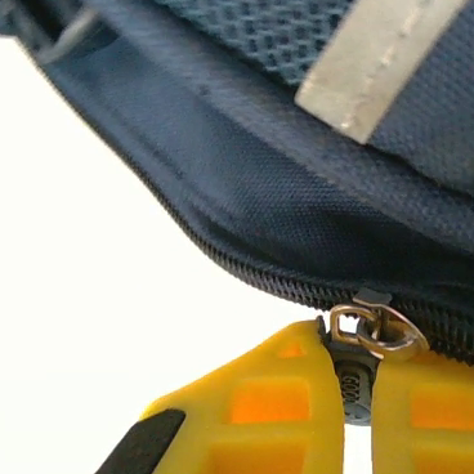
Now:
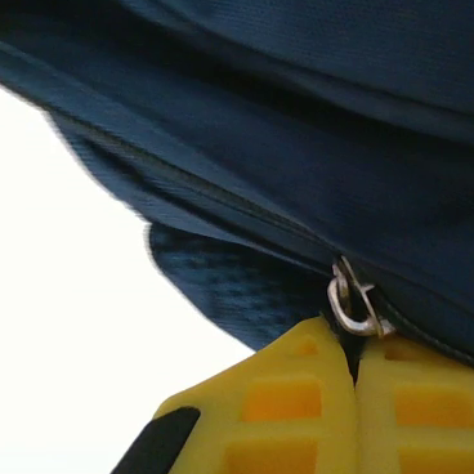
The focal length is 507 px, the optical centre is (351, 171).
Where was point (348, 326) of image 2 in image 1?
moved
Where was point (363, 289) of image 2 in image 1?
moved
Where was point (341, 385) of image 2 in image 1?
on the gripper
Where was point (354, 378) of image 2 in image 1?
on the gripper
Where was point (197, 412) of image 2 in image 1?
on the gripper
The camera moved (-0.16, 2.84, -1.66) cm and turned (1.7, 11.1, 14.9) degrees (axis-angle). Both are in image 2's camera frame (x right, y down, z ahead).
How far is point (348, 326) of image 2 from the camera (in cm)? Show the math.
In image 1: it moved, so can't triangulate
Depth by eye ~ 8.4 cm
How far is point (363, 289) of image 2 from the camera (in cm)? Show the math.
In image 1: it moved, so can't triangulate
Depth by eye ~ 8.4 cm
